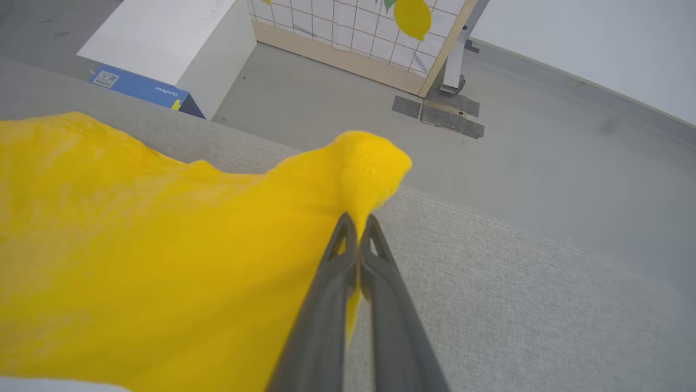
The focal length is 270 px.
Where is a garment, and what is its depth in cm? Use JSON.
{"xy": [163, 249], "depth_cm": 18.2}
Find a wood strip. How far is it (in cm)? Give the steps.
Position in the image: (312, 49)
Opposite edges: (254, 29), (421, 86)
Apparent size = sqrt((421 - 254)^2 + (86 - 29)^2) = 176 px
Real size: about 45.6 cm
Distance = focal length * real size / apparent size = 270 * 45.6 / 176 = 70.0 cm
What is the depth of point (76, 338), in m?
0.156
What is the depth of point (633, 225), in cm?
66.1
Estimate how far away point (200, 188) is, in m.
0.208
